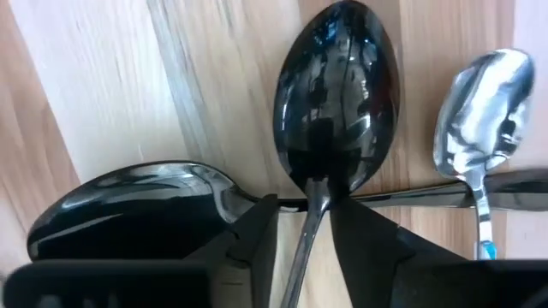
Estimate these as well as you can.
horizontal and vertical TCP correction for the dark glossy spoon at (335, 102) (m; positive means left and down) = -0.01, -0.04
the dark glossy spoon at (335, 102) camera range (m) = 0.09
